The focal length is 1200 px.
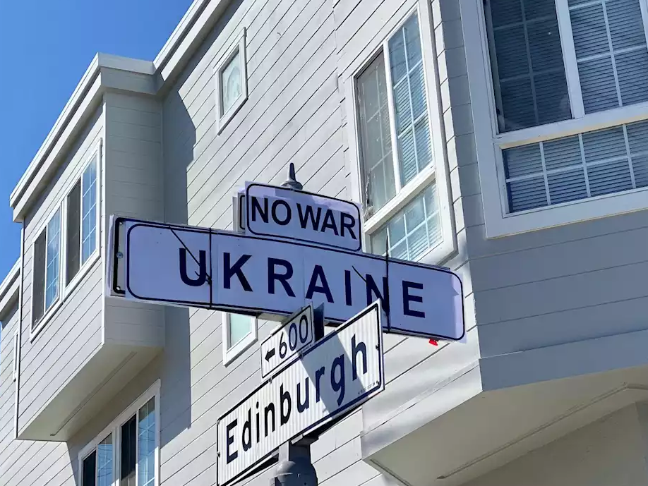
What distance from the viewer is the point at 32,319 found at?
55.8 ft

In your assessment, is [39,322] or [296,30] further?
[39,322]

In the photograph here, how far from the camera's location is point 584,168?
794 cm

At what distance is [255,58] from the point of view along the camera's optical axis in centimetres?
1308

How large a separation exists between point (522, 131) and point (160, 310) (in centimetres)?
724

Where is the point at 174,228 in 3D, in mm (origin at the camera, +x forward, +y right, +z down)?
(5321, -656, -65)

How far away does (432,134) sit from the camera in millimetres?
8441

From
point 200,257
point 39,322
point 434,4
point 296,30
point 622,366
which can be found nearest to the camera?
point 200,257

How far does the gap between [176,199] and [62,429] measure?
401 centimetres

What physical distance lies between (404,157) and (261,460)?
4.02 metres

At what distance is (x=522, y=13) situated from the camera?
27.9 feet

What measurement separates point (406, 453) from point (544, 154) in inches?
90.9

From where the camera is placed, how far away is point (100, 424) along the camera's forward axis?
1567 cm

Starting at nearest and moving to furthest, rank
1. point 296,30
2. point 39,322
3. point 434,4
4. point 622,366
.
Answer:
1. point 622,366
2. point 434,4
3. point 296,30
4. point 39,322

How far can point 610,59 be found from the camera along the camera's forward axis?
810cm

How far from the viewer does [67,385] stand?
14.9 meters

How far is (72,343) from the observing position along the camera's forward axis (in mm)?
14914

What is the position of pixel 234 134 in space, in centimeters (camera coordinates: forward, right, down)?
(1331, -98, -120)

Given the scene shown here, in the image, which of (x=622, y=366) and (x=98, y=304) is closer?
(x=622, y=366)

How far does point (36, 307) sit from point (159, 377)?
346cm

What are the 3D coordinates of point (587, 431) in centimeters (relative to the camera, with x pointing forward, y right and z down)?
(793, 175, 125)

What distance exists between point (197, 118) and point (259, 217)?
889cm

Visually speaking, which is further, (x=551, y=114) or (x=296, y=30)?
(x=296, y=30)
